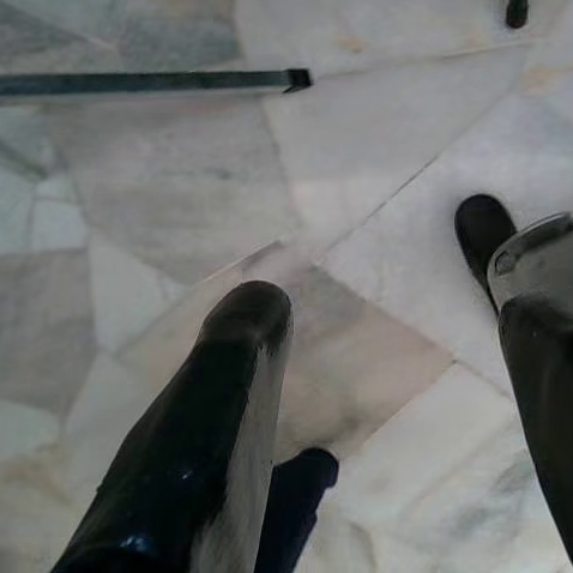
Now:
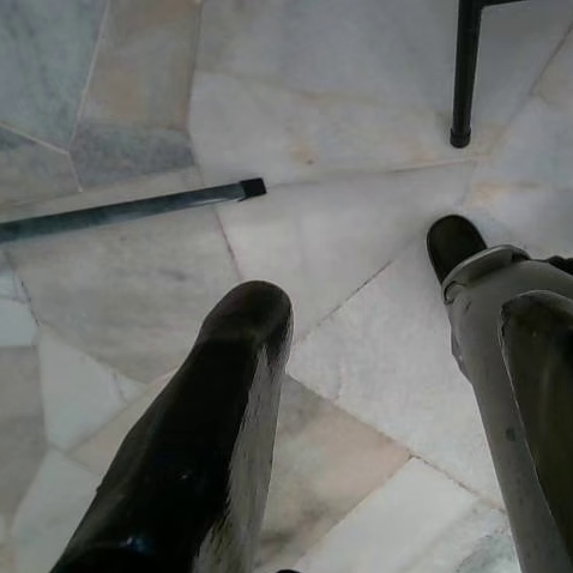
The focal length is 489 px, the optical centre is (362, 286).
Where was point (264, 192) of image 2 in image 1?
[309, 84]
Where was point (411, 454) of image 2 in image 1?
[454, 360]
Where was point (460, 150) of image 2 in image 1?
[516, 31]
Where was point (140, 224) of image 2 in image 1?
[186, 121]
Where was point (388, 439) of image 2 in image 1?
[431, 344]
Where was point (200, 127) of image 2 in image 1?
[246, 17]
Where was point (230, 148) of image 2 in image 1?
[276, 38]
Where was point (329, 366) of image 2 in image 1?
[372, 266]
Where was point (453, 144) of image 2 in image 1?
[509, 23]
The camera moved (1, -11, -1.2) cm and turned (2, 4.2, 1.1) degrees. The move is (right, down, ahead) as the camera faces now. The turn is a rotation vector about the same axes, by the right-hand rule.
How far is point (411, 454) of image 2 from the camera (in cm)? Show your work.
Same point in image 1: (454, 360)
Lens distortion: small
Without the rotation = (454, 360) rotated by (-2, -4.2, -1.1) degrees = (419, 375)
Parallax in y = 375 − 454 = -79 px
Pixels from centre = 375 − 286 = 89 px
Depth = (focal length × move down − pixels from centre × move ahead) / parallax = (489 × (-11) − 89 × (-1.2)) / (-79) = (-5379 − (-106.8)) / (-79) = -5272.2 / (-79) = 66.7 cm
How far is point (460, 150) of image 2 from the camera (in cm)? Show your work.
Same point in image 1: (516, 31)
Lens distortion: small
Without the rotation = (516, 31) rotated by (-2, -4.2, -1.1) degrees = (471, 55)
Parallax in y = 55 − 150 = -95 px
Pixels from centre = 55 − 286 = -231 px
Depth = (focal length × move down − pixels from centre × move ahead) / parallax = (489 × (-11) − (-231) × (-1.2)) / (-95) = (-5379 − 277.2) / (-95) = -5656.2 / (-95) = 59.5 cm
